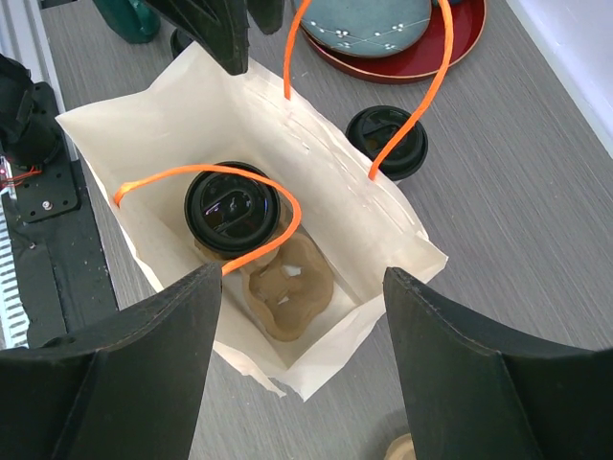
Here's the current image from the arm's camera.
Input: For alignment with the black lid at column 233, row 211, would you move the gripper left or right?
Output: Left.
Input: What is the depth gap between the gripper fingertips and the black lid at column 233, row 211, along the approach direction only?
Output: 15.0 cm.
